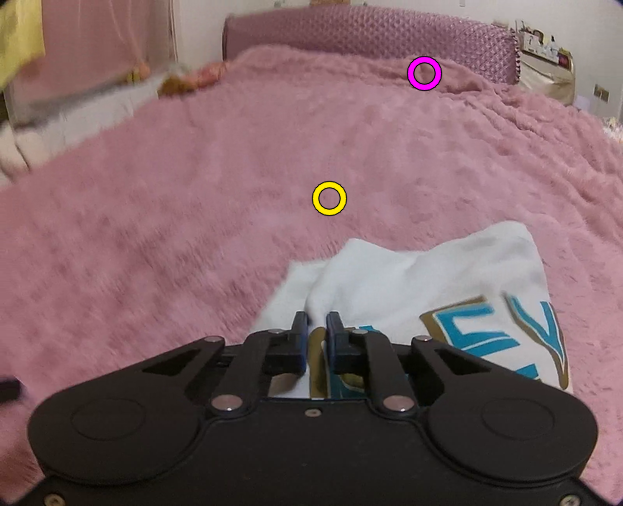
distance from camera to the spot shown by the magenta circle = 1.106m.
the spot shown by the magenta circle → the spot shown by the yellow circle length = 1.190m.
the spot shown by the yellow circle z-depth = 0.354m.
